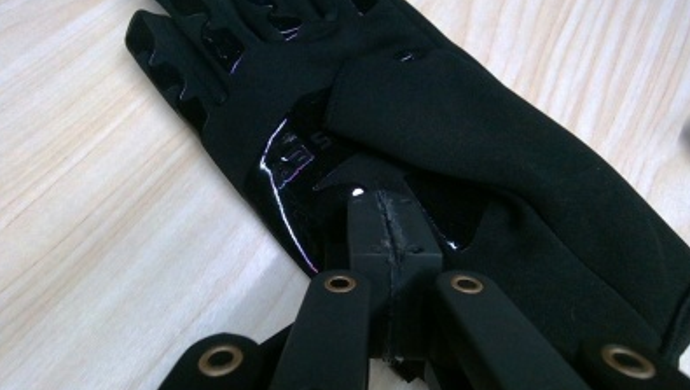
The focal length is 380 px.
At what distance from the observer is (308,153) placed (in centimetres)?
10.1

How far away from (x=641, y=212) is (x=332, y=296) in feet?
0.33

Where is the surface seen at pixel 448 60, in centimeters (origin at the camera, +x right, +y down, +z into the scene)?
(3.5, -4.5, 12.8)

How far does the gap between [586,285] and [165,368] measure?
110 mm

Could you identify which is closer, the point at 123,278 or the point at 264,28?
the point at 123,278

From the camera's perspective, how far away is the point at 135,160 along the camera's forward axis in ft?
0.41

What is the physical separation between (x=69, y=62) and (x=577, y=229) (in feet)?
0.58

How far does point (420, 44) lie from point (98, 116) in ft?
0.38

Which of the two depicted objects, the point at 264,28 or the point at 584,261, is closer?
the point at 584,261

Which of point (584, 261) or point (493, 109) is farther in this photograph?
point (493, 109)

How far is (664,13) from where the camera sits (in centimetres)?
17.7

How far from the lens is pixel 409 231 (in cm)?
8.4

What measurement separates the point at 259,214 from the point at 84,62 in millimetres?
99

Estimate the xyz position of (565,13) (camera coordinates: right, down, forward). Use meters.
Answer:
(0.101, -0.083, 0.172)

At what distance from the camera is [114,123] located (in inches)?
5.07

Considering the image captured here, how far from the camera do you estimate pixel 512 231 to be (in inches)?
3.90

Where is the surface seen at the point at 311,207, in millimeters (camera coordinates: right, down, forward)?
(-8, 3, 96)

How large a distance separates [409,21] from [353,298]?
12.1cm

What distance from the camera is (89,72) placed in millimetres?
137

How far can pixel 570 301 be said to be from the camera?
92mm

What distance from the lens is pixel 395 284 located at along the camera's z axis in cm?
7.8
